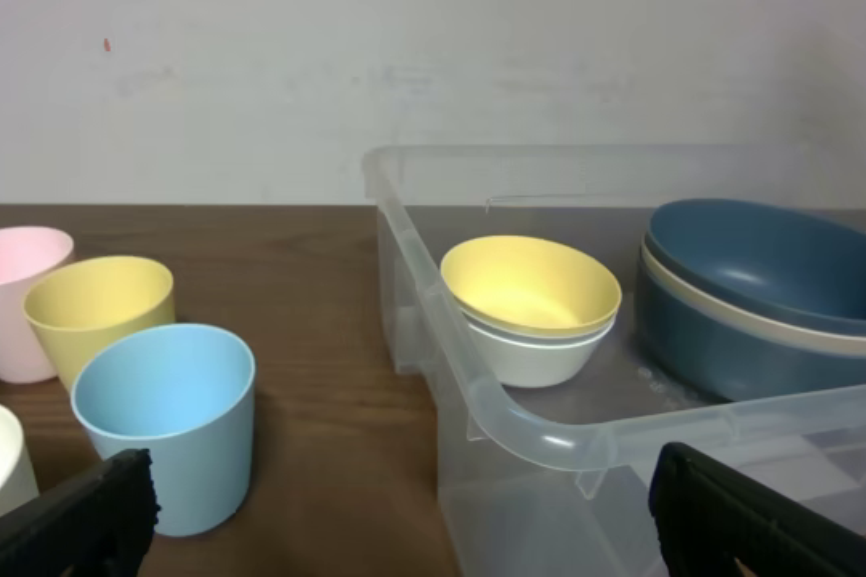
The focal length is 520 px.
In the image, should the white bowl at (530, 363) move up or down to reach the dark blue bowl at (794, 266)?
A) down
B) up
B)
Look at the container at (547, 449). Is the dark blue bowl at (794, 266) closer to the camera than that, or farther?
A) closer
B) farther
B)
Which way in the image, up or down, should the robot move the container at (547, 449) to put it at the dark blue bowl at (794, 266)?
A) up
B) down
A)
